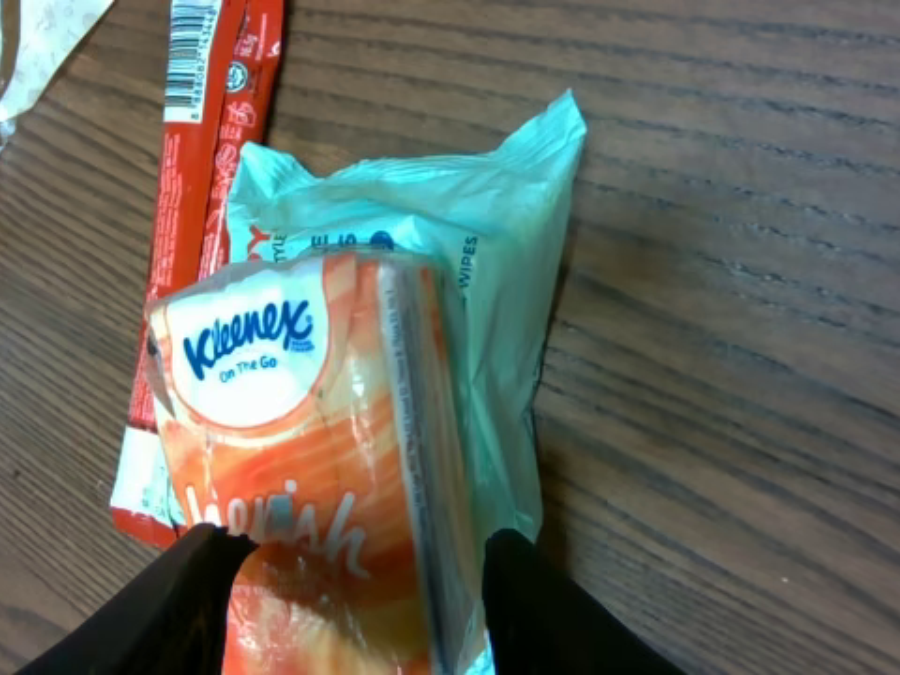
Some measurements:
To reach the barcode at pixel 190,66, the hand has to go left.
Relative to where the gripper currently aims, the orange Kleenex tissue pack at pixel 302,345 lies 0.9 cm to the left and 2.9 cm up.
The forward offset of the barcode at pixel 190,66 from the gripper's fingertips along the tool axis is 9.8 cm.
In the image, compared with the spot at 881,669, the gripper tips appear higher.
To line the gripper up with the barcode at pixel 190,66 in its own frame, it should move 4.5 cm to the left and 6.9 cm up.
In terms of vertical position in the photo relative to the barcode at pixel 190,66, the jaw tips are further down.
